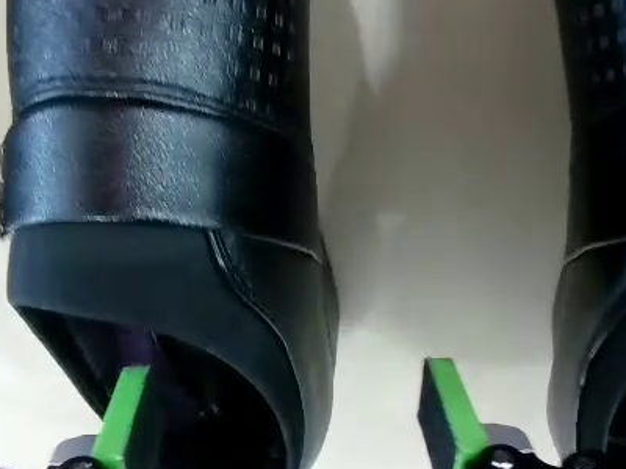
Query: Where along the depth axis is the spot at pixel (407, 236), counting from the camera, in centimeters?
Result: 19.7
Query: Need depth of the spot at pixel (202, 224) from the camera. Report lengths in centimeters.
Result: 11.0
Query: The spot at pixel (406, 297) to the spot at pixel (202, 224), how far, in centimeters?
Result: 12.1
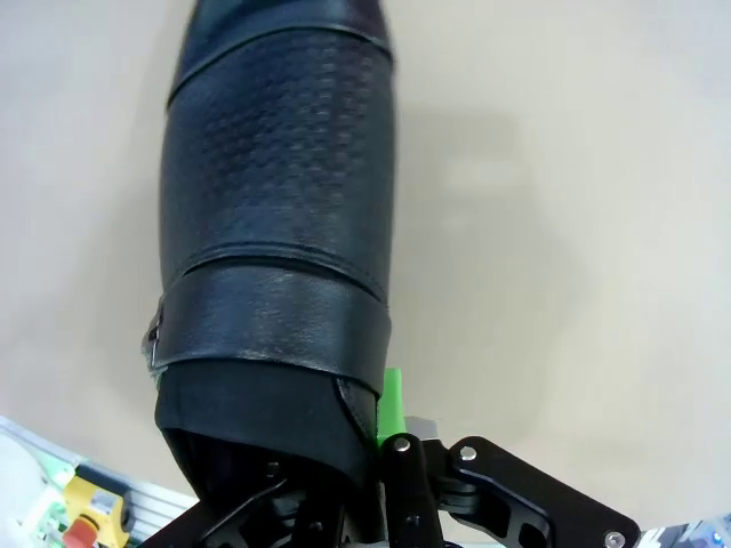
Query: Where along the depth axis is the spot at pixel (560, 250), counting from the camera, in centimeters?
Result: 17.4
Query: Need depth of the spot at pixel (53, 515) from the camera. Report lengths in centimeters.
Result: 35.9
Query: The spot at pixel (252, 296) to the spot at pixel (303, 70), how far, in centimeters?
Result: 6.5
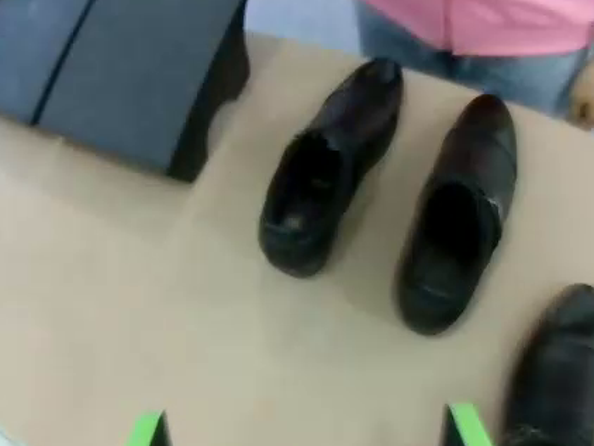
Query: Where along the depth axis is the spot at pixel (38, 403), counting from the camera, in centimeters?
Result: 51.6
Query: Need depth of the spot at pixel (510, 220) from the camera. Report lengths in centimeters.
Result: 50.4
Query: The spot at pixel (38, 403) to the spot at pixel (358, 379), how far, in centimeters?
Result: 36.7
